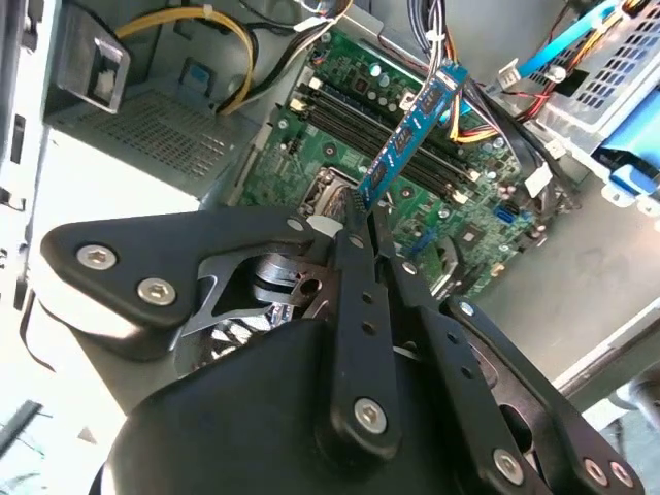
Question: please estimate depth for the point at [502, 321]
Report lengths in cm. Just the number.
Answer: 35.6

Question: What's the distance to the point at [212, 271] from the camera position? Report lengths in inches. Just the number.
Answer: 3.7

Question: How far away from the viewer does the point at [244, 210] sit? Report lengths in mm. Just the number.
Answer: 112

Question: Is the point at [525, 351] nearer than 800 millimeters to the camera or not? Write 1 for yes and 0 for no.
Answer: 1

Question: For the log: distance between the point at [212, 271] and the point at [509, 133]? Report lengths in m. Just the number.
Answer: 0.230

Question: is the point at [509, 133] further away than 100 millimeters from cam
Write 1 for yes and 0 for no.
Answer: 1

